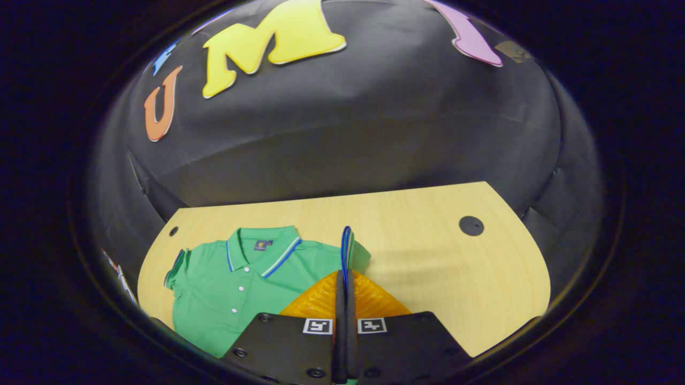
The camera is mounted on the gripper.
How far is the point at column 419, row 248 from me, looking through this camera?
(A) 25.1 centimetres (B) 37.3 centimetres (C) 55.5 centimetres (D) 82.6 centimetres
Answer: A
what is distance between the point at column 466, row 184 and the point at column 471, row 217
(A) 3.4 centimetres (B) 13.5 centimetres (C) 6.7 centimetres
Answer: B
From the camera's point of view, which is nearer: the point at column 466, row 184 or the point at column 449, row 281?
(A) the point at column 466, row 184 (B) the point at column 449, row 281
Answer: B
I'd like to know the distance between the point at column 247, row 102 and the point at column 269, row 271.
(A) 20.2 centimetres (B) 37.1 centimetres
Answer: B
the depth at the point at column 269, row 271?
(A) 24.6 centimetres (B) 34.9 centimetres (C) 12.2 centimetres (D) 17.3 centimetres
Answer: A
